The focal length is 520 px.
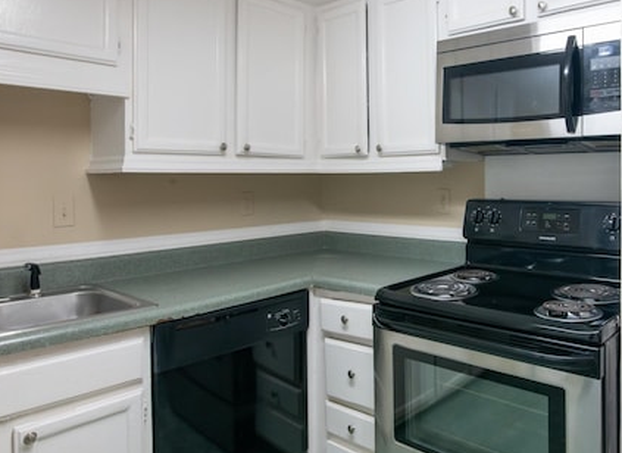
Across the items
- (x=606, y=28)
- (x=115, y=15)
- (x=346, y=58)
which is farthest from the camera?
(x=346, y=58)

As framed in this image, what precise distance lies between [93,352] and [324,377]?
0.92 meters

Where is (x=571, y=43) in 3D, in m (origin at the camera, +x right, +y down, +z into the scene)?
(0.87, -0.61, 1.62)

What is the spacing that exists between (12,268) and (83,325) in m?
0.60

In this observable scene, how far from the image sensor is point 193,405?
1.88 meters

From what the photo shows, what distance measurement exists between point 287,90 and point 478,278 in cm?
125

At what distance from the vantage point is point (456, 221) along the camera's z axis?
2395 millimetres

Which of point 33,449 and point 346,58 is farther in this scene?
point 346,58

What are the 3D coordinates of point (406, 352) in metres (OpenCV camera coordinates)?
(0.33, 0.42, 1.78)

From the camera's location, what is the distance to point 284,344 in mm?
2125

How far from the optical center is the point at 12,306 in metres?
2.00

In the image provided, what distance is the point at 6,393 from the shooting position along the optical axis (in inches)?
60.2

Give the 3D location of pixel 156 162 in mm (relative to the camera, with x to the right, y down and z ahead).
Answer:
(-586, -251, 2093)

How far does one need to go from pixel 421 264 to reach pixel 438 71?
0.89 metres

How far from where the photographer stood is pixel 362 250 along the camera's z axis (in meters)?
2.84

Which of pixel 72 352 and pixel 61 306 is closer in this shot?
pixel 72 352

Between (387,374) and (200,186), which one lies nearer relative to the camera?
(387,374)

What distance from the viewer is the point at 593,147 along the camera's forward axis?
184 cm

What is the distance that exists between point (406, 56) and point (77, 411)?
5.75 ft

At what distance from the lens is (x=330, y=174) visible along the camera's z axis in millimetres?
3062

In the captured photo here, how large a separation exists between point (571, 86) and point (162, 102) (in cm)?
151

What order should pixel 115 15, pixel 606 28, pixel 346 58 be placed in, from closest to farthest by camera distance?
pixel 606 28, pixel 115 15, pixel 346 58

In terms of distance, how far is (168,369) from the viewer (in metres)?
1.81
